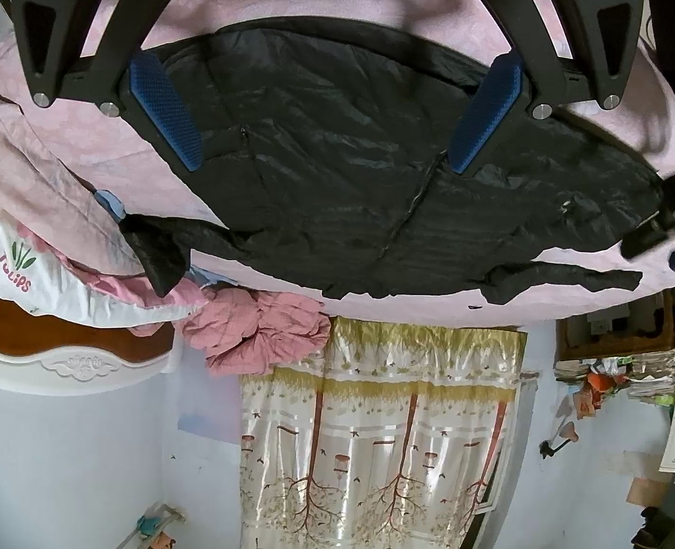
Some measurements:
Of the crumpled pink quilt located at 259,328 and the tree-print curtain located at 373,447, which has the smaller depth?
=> the crumpled pink quilt
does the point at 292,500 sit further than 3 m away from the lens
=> no
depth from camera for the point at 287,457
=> 1.36 m, roughly.
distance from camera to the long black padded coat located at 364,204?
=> I'd say 0.32 m.
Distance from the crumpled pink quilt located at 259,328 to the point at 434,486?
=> Around 1.33 m.
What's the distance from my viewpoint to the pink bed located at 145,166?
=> The camera is 0.29 m from the pink bed located at 145,166.
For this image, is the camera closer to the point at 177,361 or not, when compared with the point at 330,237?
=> no
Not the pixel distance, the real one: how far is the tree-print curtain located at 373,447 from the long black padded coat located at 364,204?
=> Best guess: 1.43 m.
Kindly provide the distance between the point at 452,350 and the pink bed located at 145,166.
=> Around 1.59 m, point to point.
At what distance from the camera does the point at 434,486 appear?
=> The depth is 1.27 m.
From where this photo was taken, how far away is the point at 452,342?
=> I'd say 1.51 m.
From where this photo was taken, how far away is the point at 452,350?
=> Close to 1.49 m.
